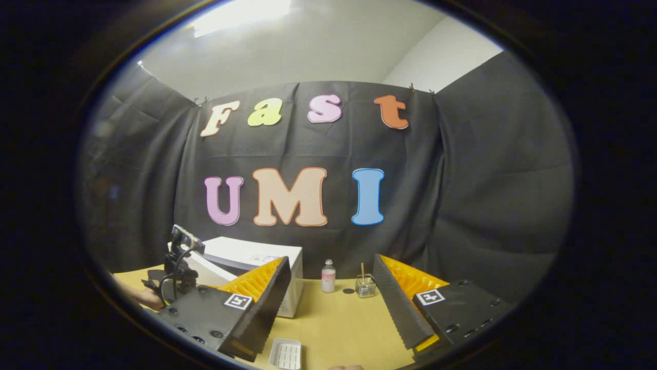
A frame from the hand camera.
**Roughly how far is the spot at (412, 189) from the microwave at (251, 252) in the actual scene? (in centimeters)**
79

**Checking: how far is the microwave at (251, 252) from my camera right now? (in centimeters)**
51

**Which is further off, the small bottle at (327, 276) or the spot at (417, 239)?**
spot at (417, 239)

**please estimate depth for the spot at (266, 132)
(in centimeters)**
80

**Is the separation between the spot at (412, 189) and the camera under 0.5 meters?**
no

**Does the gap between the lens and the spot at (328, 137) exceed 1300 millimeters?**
no

